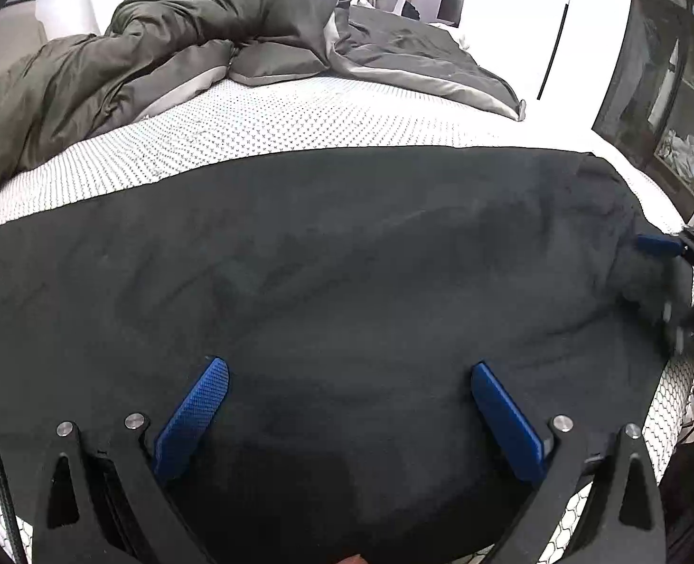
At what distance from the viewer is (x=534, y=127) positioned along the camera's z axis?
20.19 inches

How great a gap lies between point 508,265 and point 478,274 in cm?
2.6

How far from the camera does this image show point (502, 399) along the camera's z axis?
0.088 meters

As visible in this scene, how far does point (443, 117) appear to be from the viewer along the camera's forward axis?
1.437ft

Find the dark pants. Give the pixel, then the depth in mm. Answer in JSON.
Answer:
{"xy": [338, 271], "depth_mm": 157}

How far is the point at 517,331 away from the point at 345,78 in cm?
62.4

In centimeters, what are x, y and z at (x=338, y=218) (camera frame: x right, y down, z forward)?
(-0.5, -4.1, 18.6)

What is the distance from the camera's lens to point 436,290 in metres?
0.155

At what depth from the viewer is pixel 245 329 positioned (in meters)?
0.133

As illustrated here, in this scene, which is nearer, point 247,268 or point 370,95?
point 247,268

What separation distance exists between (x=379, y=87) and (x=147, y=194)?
523mm

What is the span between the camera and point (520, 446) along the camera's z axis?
0.068 m

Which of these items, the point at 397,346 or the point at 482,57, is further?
the point at 482,57

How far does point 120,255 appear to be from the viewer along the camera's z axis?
0.508 ft

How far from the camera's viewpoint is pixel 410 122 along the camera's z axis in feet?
1.299

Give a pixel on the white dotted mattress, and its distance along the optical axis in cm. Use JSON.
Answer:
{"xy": [272, 124], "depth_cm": 34.0}

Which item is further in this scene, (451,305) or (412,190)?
(412,190)

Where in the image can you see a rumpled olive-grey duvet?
[167,48]

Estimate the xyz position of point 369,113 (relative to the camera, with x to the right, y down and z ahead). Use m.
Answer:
(0.034, -0.260, 0.398)
